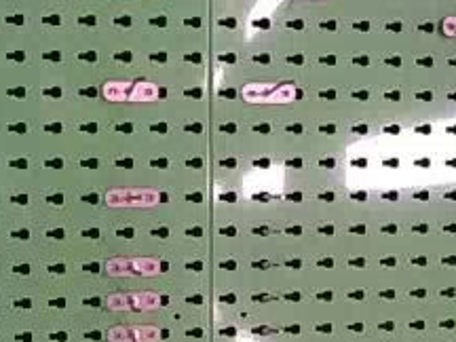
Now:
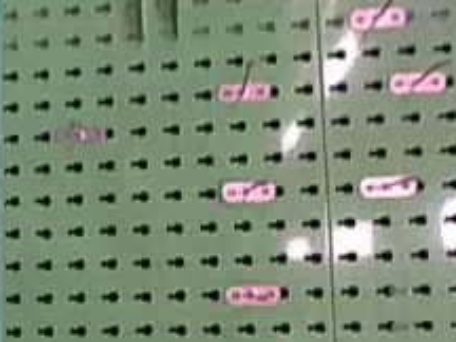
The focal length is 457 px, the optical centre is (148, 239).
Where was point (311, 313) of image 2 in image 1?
[189, 217]
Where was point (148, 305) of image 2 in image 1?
[24, 207]
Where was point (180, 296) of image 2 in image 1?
[58, 199]
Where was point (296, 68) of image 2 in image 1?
out of view
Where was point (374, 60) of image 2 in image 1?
out of view
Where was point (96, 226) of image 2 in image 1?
out of view
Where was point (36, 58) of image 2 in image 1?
out of view
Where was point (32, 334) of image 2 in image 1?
out of view
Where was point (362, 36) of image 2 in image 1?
out of view
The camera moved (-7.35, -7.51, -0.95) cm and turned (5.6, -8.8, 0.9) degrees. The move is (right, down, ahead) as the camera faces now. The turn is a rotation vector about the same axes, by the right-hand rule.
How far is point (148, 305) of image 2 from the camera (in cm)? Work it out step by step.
Match in image 1: (24, 207)
Lens distortion: small
Without the rotation = (24, 207) rotated by (-5.6, 8.8, -0.9) degrees = (97, 253)
Shift in y = 253 - 305 = -52 px
Pixels from centre = 253 - 239 = 14 px
Depth = (focal length * move down - pixels from centre * move ahead) / shift = (457 * (-7.51) - 14 * (-0.95)) / (-52) = (-3432.07 - (-13.3)) / (-52) = -3418.77 / (-52) = 65.7 cm
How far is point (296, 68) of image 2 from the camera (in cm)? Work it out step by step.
Match in image 1: out of view, so can't triangulate
Estimated depth ≈ 66.6 cm
